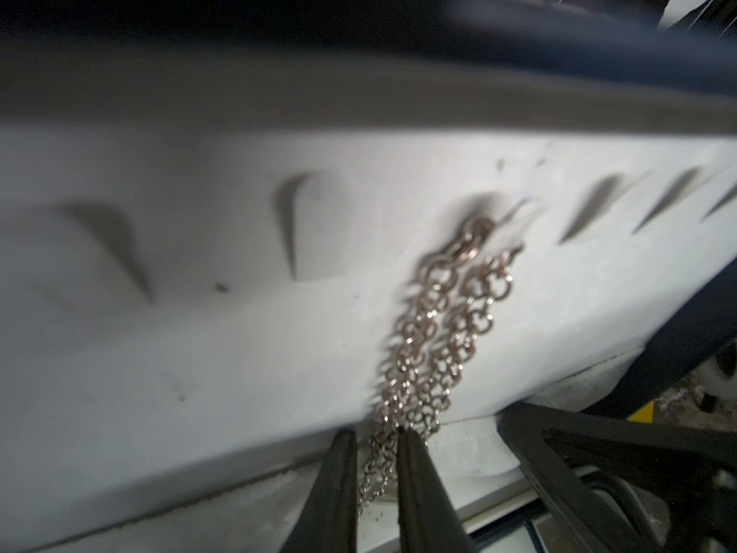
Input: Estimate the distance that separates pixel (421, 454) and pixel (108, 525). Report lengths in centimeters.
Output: ~8.7 centimeters
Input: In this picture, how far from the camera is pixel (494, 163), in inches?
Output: I'd estimate 1.9 inches.
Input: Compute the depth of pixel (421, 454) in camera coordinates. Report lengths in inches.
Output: Around 3.2 inches.
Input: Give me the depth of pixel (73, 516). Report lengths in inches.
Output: The depth is 3.2 inches.
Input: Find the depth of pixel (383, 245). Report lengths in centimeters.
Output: 5.5 centimeters from the camera.
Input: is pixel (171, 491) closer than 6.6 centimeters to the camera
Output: No.
